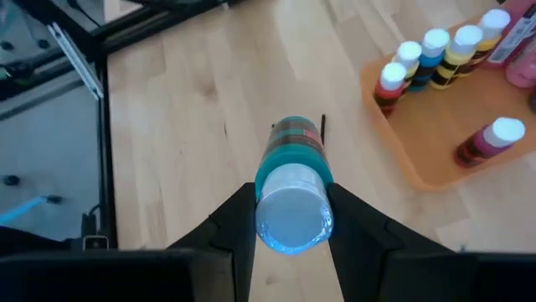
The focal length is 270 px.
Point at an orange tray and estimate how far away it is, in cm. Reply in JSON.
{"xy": [438, 117], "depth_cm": 39.1}
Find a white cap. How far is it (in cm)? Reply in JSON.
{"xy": [505, 131], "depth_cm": 27.4}
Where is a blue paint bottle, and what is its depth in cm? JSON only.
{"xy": [436, 39], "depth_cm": 32.3}
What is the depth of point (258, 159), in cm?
44.0
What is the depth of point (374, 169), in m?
0.391
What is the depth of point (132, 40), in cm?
59.8
